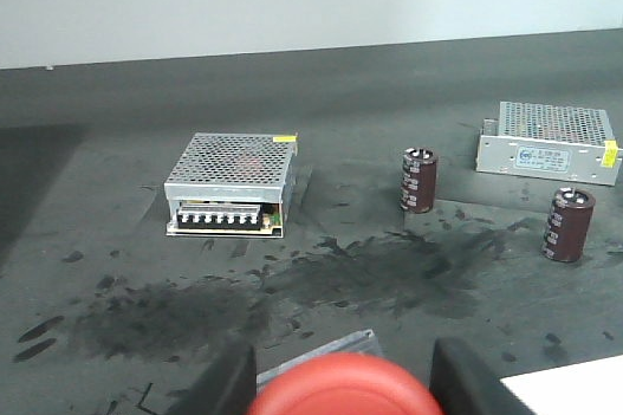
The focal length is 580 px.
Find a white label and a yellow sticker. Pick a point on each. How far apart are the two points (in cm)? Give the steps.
White label: at (531, 159), depth ≈ 56.5 cm
Yellow sticker: at (610, 154), depth ≈ 54.3 cm
Offset in the image plane ≈ 6.6 cm
Depth offset = 56.5 − 54.3 = 2.2 cm
Distance = √(offset in the image plane² + depth offset²) = √(6.6² + 2.2²) = 7.0 cm
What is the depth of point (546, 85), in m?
0.80
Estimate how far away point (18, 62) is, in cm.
85.9
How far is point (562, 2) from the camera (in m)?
1.03
